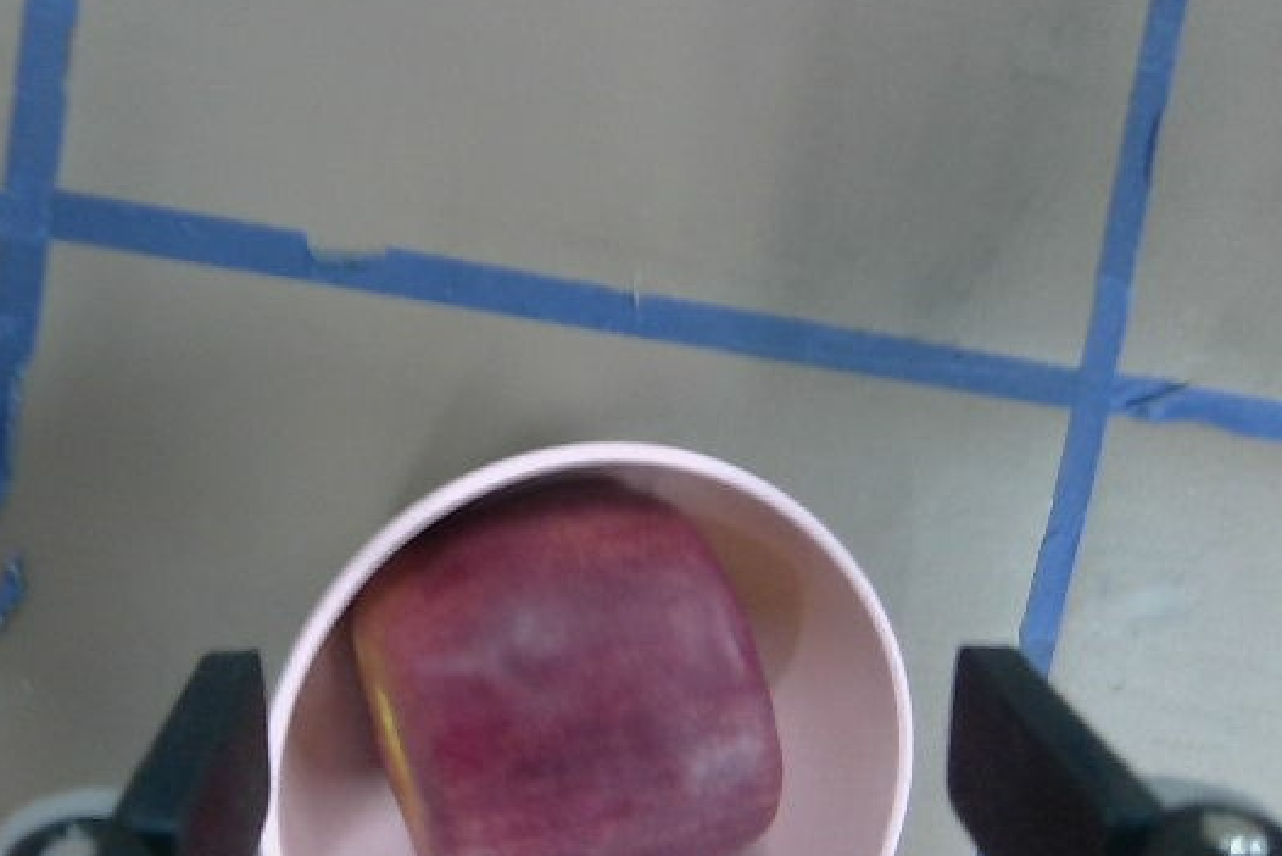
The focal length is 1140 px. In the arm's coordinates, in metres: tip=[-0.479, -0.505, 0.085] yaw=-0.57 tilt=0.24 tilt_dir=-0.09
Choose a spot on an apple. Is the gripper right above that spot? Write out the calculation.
Apple: at (559, 666)
Spot straight below the gripper: (552, 625)
Error right in the picture ≈ 0.001 m
Error up in the picture ≈ -0.007 m
Picture right, in the arm's axes = (cos(yaw), sin(yaw)) = (cos(-0.57), sin(-0.57)) = (0.842, -0.540)
Picture up, in the arm's axes = (-sin(yaw), cos(yaw)) = (0.540, 0.842)
Move = error right × picture right + error up × picture up = 0.001 × (0.842, -0.540) + (-0.007) × (0.540, 0.842) = (-0.003, -0.006) m
Goal = tip + move = (-0.479, -0.505) + (-0.003, -0.006) = (-0.482, -0.511) m
Distance to move = √((-0.003)² + (-0.006)²) = 0.007 m
Lined up (within 0.02 m)? 0.007 < 0.02, so yes
